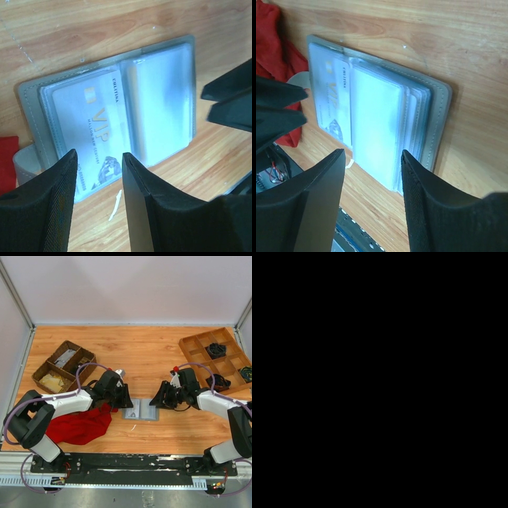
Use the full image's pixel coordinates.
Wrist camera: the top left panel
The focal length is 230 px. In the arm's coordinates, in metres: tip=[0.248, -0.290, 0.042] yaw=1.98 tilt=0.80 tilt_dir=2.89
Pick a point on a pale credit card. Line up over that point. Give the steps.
Pale credit card: pixel (89, 116)
Spot straight below the gripper: (84, 146)
Error right in the image ≈ 0.004 m
Error up in the image ≈ 0.022 m
Image right, in the arm's axes = (cos(yaw), sin(yaw)) = (cos(1.98), sin(1.98)) = (-0.398, 0.917)
Image up, in the arm's axes = (-sin(yaw), cos(yaw)) = (-0.917, -0.398)
Move = error right × image right + error up × image up = 0.004 × (-0.398, 0.917) + 0.022 × (-0.917, -0.398) = (-0.022, -0.005) m
New position = tip + move = (0.248, -0.290) + (-0.022, -0.005) = (0.226, -0.295) m
Distance to move = √((-0.022)² + (-0.005)²) = 0.023 m
Lined up already (within 0.02 m)? 0.023 ≥ 0.02, so no
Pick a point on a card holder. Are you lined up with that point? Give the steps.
Card holder: pixel (29, 105)
Spot straight below the gripper: (84, 146)
Error right in the image ≈ -0.036 m
Error up in the image ≈ 0.032 m
Image right, in the arm's axes = (cos(yaw), sin(yaw)) = (cos(1.98), sin(1.98)) = (-0.398, 0.917)
Image up, in the arm's axes = (-sin(yaw), cos(yaw)) = (-0.917, -0.398)
Move = error right × image right + error up × image up = -0.036 × (-0.398, 0.917) + 0.032 × (-0.917, -0.398) = (-0.015, -0.046) m
New position = tip + move = (0.248, -0.290) + (-0.015, -0.046) = (0.233, -0.336) m
Distance to move = √((-0.015)² + (-0.046)²) = 0.048 m
Lined up (within 0.02 m)? 0.048 ≥ 0.02, so no
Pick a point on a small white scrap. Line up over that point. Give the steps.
Small white scrap: pixel (116, 205)
Spot straight below the gripper: (84, 146)
Error right in the image ≈ 0.042 m
Error up in the image ≈ -0.073 m
Image right, in the arm's axes = (cos(yaw), sin(yaw)) = (cos(1.98), sin(1.98)) = (-0.398, 0.917)
Image up, in the arm's axes = (-sin(yaw), cos(yaw)) = (-0.917, -0.398)
Move = error right × image right + error up × image up = 0.042 × (-0.398, 0.917) + (-0.073) × (-0.917, -0.398) = (0.050, 0.068) m
New position = tip + move = (0.248, -0.290) + (0.050, 0.068) = (0.298, -0.222) m
Distance to move = √(0.050² + 0.068²) = 0.084 m
Lined up already (within 0.02 m)? 0.084 ≥ 0.02, so no
